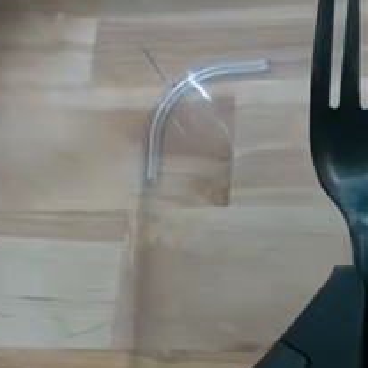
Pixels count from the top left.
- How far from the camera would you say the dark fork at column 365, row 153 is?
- Approximately 0.107 m
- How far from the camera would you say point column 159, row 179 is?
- Approximately 0.193 m
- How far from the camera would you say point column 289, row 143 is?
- Approximately 0.181 m
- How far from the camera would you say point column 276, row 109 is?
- Approximately 0.187 m
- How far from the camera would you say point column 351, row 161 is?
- Approximately 0.107 m
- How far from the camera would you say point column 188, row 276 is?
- Approximately 0.179 m
